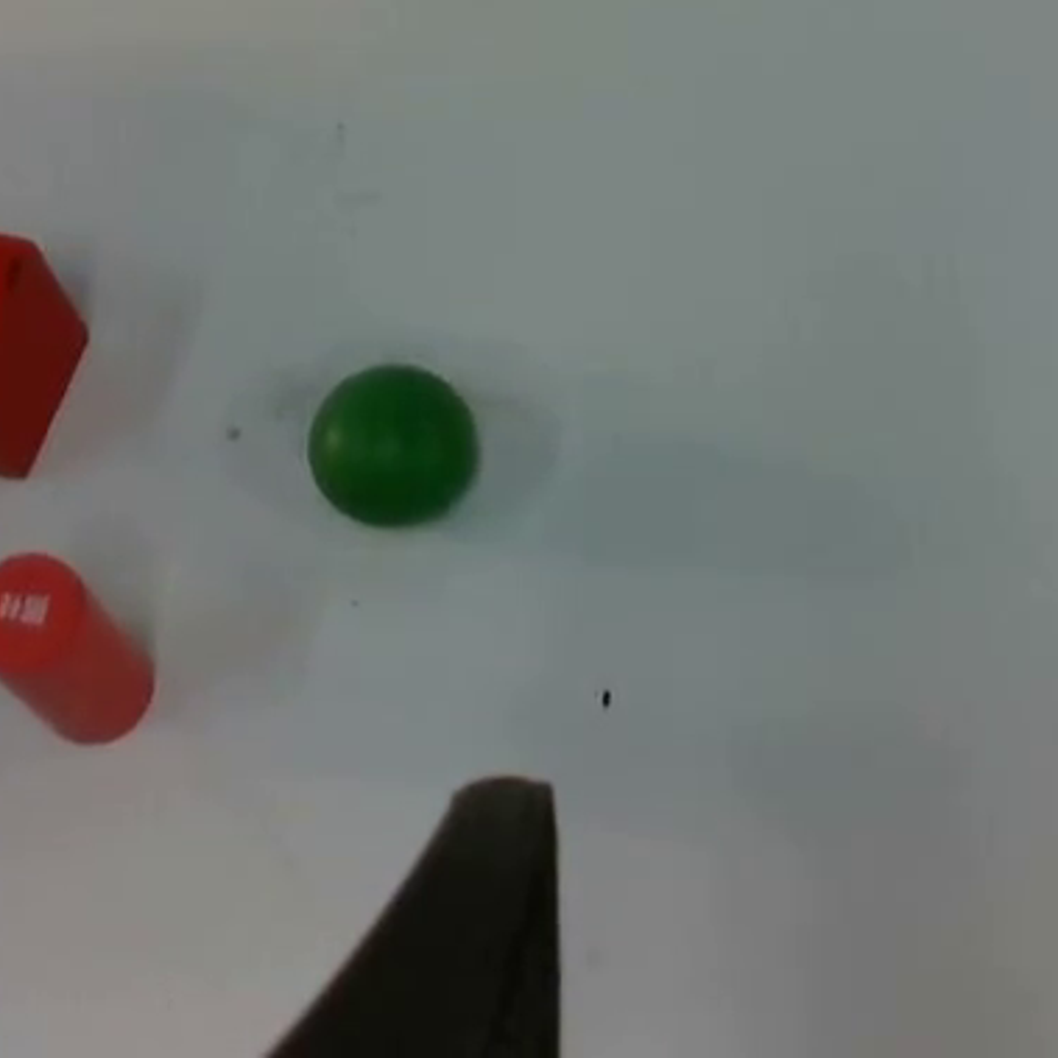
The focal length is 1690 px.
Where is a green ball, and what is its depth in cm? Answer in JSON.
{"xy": [395, 436], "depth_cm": 43.5}
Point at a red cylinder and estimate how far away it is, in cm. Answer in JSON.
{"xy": [43, 632], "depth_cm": 38.9}
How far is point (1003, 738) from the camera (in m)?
0.433
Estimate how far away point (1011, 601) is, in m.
0.450
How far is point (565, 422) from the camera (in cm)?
47.9
